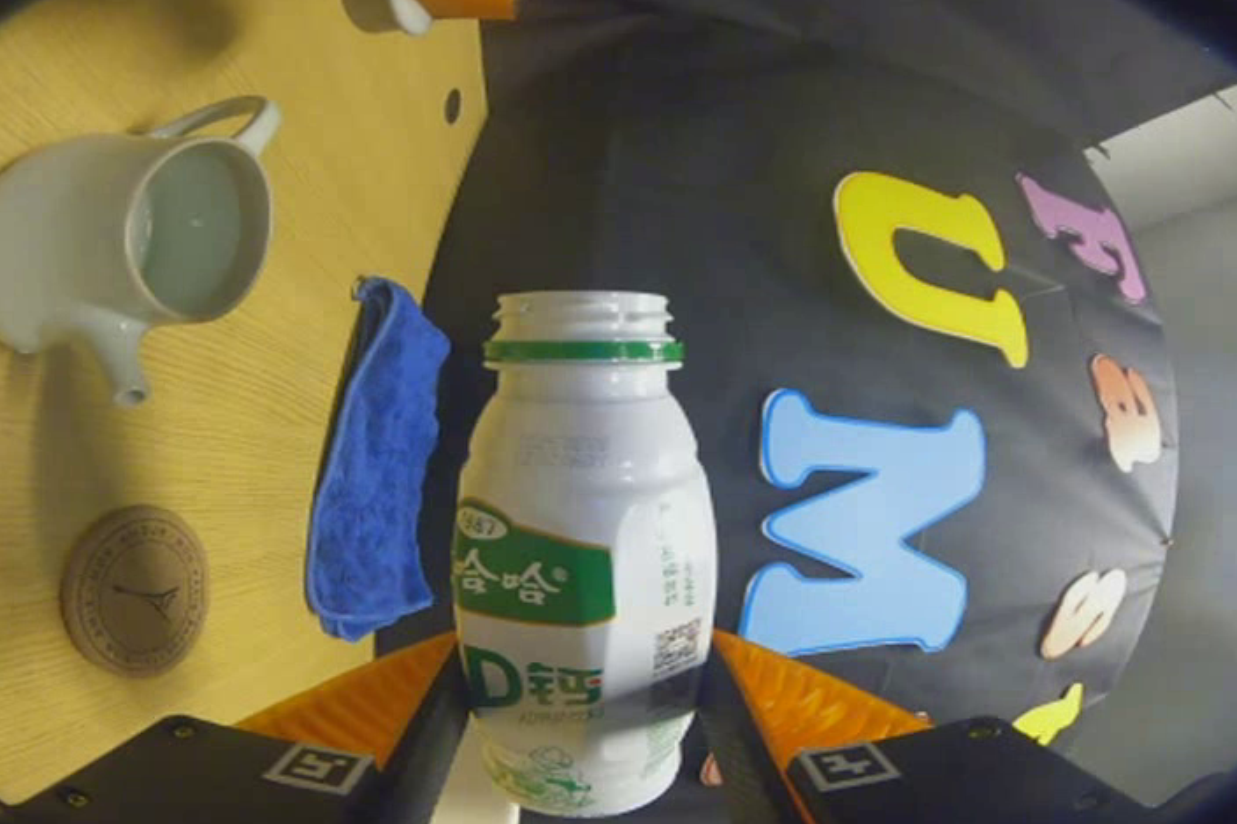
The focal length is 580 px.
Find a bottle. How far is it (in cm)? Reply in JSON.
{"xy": [587, 517], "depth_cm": 10.3}
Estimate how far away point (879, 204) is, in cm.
58.8
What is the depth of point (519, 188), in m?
0.609
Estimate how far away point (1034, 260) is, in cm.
57.3
